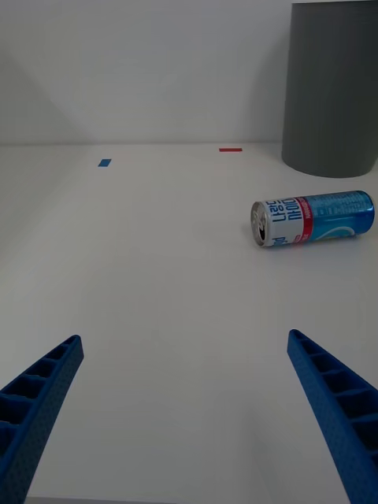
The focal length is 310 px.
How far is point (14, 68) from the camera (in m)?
0.575
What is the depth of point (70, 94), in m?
0.597
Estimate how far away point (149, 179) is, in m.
0.516
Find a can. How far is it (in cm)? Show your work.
Location: (313, 219)
Edges: (310, 196), (315, 241)
Apparent span = sqrt((315 - 310)^2 + (241 - 196)^2) = 45 px
Real span: about 5.2 cm
Distance from the camera = focal length * real span / apparent span = 310 * 5.2 / 45 = 35.8 cm
